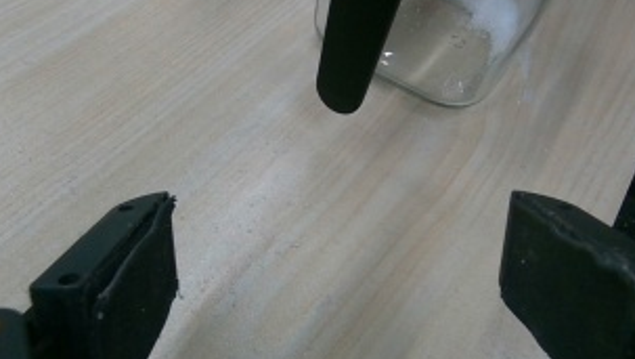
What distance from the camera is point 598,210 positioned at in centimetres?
15.4

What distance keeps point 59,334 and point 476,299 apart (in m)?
0.109

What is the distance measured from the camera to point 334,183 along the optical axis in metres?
0.147

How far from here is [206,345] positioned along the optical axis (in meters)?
0.116

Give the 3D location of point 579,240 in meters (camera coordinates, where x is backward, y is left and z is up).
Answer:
(-0.077, -0.044, -0.010)

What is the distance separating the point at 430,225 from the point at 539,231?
0.058 meters

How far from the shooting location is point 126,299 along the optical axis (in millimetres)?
68

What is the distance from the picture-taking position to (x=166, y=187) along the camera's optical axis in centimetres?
13.9

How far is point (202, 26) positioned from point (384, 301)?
124 millimetres

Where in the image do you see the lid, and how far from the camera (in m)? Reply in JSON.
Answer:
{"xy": [363, 17], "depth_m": 0.114}

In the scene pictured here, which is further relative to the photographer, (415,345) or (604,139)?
(604,139)

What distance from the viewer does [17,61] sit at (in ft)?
0.513

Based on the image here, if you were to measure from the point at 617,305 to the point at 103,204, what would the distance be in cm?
12.6

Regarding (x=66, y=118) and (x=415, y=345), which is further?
(x=66, y=118)

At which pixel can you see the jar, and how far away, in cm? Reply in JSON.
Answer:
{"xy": [453, 22], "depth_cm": 19.2}

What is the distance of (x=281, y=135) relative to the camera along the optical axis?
6.09 inches

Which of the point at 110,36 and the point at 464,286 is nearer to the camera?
the point at 464,286

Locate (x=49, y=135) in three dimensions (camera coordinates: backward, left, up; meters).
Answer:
(-0.143, 0.087, 0.014)

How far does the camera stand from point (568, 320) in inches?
3.08
